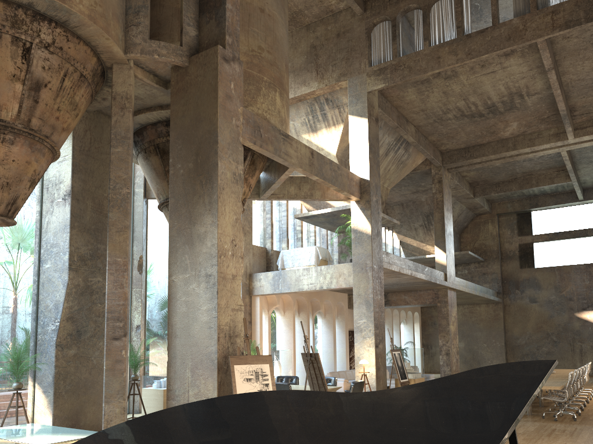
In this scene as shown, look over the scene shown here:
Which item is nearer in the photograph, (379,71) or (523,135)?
(379,71)

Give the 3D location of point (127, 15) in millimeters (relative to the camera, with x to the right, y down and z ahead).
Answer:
(-2726, -3298, 8770)

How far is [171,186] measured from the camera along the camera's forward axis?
8641 millimetres

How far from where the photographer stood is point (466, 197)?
25536 millimetres

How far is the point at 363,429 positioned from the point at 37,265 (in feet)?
122

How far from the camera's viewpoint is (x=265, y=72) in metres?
11.4

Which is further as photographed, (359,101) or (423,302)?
(423,302)

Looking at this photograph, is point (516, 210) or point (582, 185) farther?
point (516, 210)

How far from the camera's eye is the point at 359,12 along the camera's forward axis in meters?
15.6

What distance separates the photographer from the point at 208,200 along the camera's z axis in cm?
810

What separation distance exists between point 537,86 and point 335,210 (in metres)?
7.10

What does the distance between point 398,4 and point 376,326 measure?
29.2ft

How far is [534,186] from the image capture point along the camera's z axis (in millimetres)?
24086

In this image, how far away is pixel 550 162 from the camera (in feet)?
73.7

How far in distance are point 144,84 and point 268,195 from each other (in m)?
4.93

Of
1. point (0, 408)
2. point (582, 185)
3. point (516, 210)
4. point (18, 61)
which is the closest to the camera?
point (18, 61)

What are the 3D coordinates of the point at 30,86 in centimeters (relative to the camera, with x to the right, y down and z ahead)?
(-384, -194, 770)

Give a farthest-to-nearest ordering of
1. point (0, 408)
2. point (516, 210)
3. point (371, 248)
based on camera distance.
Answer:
1. point (0, 408)
2. point (516, 210)
3. point (371, 248)

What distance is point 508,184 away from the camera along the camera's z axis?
2474cm

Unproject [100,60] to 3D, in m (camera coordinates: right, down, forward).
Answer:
(-3.19, -2.59, 8.71)

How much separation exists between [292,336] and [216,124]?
36.0 feet

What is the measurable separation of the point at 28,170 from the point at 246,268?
922 centimetres

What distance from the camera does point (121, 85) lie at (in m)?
8.76
